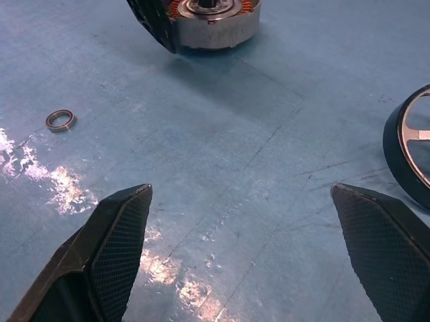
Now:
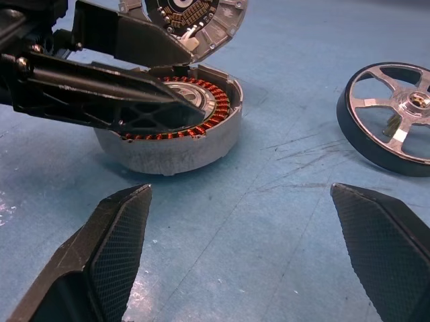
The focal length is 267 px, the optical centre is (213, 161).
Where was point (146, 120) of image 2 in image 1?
moved
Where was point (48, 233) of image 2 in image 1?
hidden
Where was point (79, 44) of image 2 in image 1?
moved
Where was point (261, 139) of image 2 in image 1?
[294, 162]
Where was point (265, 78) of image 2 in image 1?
[302, 79]
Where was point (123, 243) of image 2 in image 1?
on the gripper
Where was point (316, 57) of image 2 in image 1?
[361, 51]
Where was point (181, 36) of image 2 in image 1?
hidden
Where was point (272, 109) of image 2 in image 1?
[308, 123]
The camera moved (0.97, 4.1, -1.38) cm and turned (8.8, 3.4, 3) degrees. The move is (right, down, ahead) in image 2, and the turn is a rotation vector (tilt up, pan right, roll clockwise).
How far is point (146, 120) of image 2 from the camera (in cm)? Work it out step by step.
In image 1: it moved, so can't triangulate
Estimated depth ≈ 12.4 cm
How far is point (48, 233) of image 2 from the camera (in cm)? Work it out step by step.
In image 1: hidden, so can't triangulate
Estimated depth ≈ 13.9 cm
